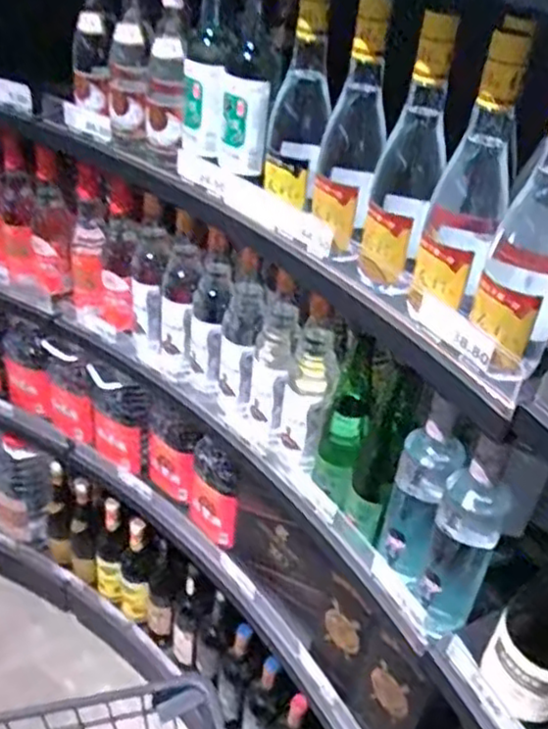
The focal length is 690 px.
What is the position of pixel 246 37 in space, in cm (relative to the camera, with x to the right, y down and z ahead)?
(-3.1, -37.1, 77.2)

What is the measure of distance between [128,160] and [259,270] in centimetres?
25.5

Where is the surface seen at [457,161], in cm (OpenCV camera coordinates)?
(16.4, -18.1, 60.5)

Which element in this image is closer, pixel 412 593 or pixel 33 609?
pixel 412 593

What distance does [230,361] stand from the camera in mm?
1004

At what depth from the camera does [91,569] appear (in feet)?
5.24

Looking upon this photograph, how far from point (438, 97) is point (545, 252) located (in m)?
0.18

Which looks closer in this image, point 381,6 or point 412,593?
point 381,6

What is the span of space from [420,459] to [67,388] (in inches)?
32.74

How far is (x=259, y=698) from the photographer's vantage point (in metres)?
1.30

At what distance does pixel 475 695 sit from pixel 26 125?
3.282 feet

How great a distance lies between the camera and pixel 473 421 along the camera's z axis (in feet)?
2.29

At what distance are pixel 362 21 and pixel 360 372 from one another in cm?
40.2

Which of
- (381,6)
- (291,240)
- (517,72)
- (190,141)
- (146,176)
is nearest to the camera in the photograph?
(517,72)

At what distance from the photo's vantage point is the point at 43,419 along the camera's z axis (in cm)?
146.5

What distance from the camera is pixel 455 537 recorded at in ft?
2.38

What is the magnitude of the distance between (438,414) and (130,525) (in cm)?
86.6

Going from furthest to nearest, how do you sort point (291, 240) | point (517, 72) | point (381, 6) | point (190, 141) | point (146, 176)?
1. point (146, 176)
2. point (190, 141)
3. point (291, 240)
4. point (381, 6)
5. point (517, 72)

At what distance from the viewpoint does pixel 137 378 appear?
49.38 inches

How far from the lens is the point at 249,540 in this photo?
120.0cm

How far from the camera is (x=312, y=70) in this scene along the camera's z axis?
73.0 cm

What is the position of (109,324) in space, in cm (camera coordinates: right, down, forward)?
(-27.9, -6.8, 118.8)

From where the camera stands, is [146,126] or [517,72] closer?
[517,72]
